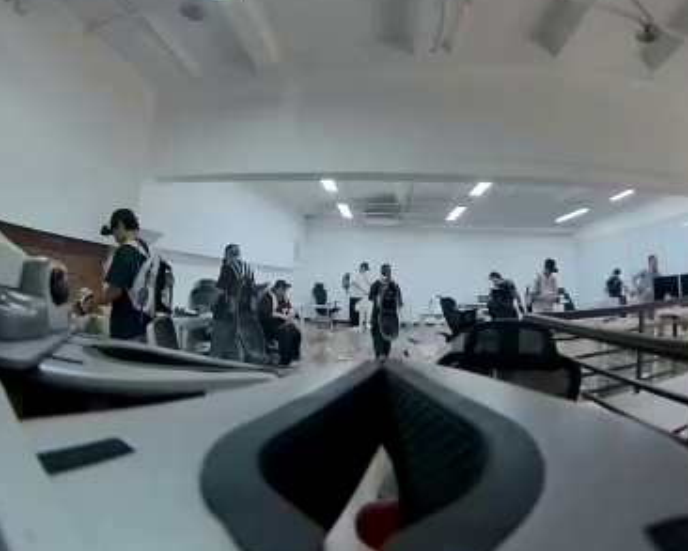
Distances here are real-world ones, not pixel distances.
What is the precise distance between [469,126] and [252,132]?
6.352ft

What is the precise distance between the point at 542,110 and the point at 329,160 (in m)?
2.048

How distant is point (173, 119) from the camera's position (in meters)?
2.508

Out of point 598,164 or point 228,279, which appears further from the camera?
point 228,279

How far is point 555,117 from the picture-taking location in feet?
6.373

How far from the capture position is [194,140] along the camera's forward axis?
8.042ft

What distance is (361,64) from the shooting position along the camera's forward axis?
85.65 inches

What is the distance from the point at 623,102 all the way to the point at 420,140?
2.426 m

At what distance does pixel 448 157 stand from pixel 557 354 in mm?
1769

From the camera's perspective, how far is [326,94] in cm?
222.5

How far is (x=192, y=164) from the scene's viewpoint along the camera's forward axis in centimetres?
245.1

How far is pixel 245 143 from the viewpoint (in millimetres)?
2346

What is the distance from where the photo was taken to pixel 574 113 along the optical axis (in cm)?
191.3

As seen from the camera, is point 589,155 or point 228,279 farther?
point 228,279

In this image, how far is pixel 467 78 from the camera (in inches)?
80.43

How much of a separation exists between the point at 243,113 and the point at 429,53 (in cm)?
187.7

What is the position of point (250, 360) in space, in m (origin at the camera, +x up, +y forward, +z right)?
(-0.943, 3.159, -1.020)

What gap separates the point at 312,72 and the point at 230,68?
0.937m

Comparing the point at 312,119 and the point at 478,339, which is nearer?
the point at 478,339

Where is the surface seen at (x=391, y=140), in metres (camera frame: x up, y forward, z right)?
(1.109, 2.147, 0.384)

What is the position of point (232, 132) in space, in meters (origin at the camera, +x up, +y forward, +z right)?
(1.277, 2.371, -1.073)
